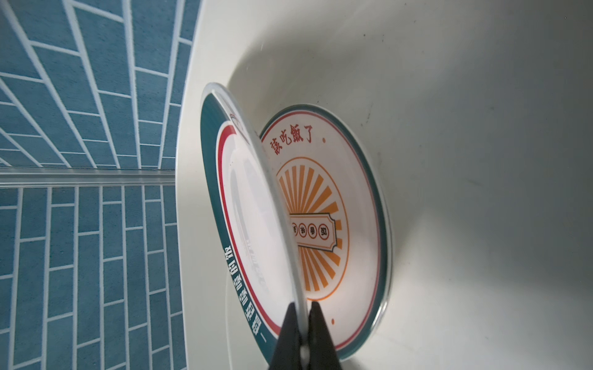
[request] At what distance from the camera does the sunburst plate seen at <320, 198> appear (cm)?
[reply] 15.6 cm.
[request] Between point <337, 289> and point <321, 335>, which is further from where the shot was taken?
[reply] Point <337, 289>.
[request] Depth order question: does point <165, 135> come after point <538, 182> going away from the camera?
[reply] Yes.
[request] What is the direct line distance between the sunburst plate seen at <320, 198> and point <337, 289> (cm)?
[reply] 6.0 cm.
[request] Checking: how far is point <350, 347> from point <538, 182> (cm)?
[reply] 12.4 cm.
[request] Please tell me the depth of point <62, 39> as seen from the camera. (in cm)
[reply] 21.2 cm.
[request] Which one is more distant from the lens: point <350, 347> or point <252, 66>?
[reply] Point <252, 66>.
